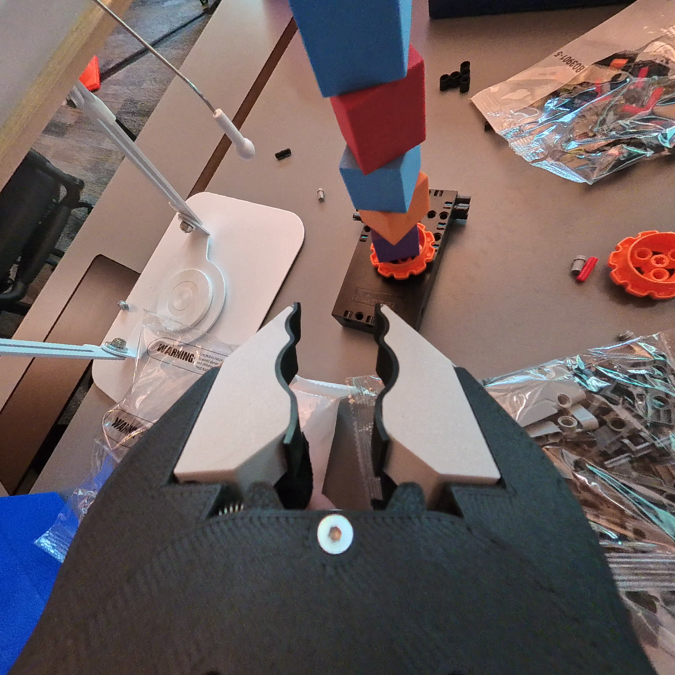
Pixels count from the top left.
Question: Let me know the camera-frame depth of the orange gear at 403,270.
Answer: 17.5 centimetres.

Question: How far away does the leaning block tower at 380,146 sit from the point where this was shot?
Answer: 9.7 centimetres.

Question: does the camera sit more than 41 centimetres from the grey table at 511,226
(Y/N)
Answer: N.

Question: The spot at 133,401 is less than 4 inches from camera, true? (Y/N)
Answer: N.

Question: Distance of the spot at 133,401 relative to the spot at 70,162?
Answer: 280.1 centimetres.

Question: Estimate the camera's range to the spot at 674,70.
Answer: 17.9 centimetres.

